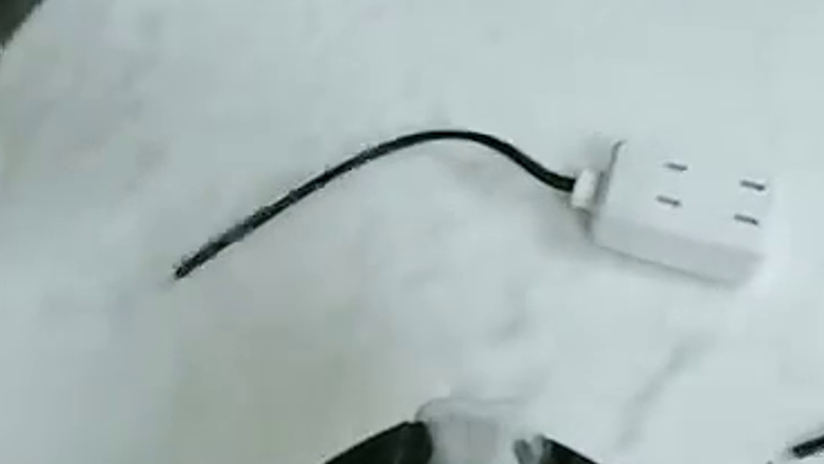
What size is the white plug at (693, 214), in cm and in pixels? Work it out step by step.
True size ~ 5.3 cm
Edge pixels: (575, 184), (766, 234)
Size in the image = sqrt((766 - 575)**2 + (234 - 184)**2) = 197 px
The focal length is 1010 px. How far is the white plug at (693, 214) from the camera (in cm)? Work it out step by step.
Depth = focal length * true size / size in the image = 1010 * 5.3 / 197 = 27.2 cm
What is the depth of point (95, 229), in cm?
29.4
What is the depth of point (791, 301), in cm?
28.6
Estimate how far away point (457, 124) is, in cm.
31.3
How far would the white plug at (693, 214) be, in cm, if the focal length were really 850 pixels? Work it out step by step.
Depth = focal length * true size / size in the image = 850 * 5.3 / 197 = 22.9 cm
